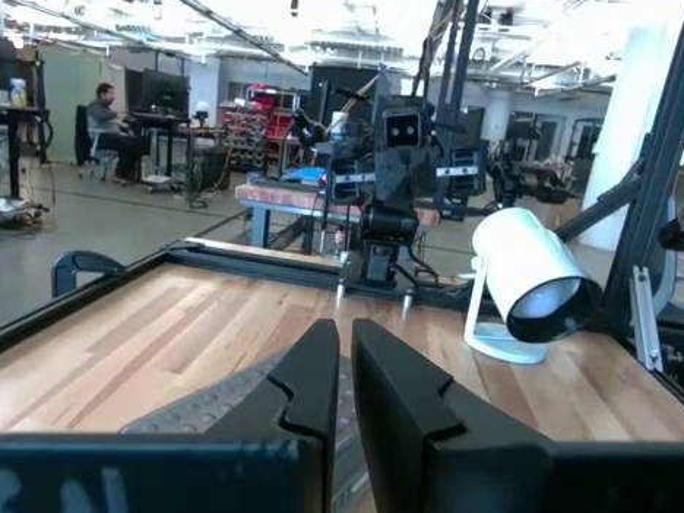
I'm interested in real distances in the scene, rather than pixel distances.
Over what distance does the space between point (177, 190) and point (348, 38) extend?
236.4cm

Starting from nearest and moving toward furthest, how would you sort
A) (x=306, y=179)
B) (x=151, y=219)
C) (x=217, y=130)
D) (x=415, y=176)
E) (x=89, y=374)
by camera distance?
(x=89, y=374) < (x=415, y=176) < (x=306, y=179) < (x=151, y=219) < (x=217, y=130)

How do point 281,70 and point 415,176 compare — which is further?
point 281,70

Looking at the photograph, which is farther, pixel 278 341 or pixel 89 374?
pixel 278 341

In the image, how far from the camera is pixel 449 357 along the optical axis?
0.604 m

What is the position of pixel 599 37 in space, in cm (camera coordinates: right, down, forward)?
(239.1, -204.4, 458.8)

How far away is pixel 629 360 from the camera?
658 millimetres

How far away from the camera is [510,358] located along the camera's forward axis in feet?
1.994

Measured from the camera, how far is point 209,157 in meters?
4.737

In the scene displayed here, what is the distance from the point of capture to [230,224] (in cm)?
398.0

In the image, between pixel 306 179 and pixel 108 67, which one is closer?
pixel 306 179

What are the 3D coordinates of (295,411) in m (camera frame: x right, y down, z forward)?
(-0.006, 0.021, 0.065)

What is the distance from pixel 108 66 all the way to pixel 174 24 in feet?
2.740

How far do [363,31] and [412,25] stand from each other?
0.483 meters

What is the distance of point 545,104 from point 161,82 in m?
3.944

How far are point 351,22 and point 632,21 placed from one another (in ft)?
8.121

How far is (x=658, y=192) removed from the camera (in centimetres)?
68.4

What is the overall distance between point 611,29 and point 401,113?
5.006m

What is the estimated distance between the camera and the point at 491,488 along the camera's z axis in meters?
0.049

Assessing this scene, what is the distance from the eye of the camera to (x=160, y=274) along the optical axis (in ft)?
2.507

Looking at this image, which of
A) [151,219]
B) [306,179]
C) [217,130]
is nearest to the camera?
[306,179]

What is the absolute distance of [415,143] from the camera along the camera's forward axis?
0.600 metres

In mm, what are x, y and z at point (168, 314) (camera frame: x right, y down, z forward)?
(-232, 78, 615)
